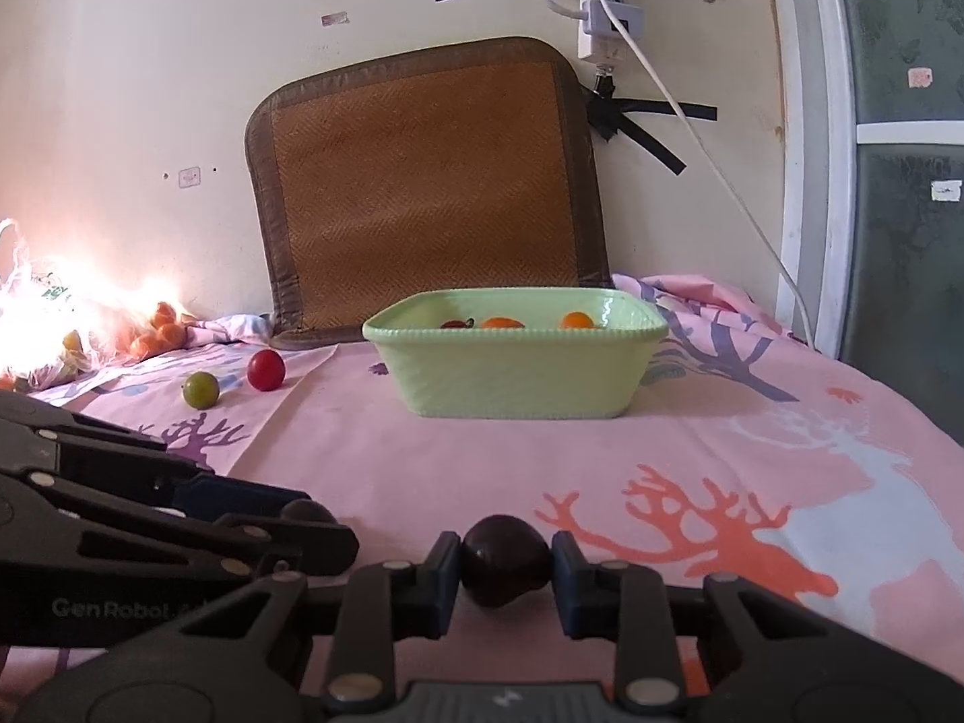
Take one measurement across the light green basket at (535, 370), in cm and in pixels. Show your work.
Actual span ≈ 14.5 cm
Edges: (380, 353), (652, 353)
Span in pixels = 652 - 380 = 272 px
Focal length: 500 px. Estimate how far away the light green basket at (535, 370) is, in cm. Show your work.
Distance = focal length × actual span / span in pixels = 500 × 14.5 / 272 = 26.7 cm
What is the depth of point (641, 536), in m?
0.183
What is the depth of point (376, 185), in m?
0.495
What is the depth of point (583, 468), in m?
0.230
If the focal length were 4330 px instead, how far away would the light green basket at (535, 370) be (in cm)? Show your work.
Distance = focal length × actual span / span in pixels = 4330 × 14.5 / 272 = 230.8 cm
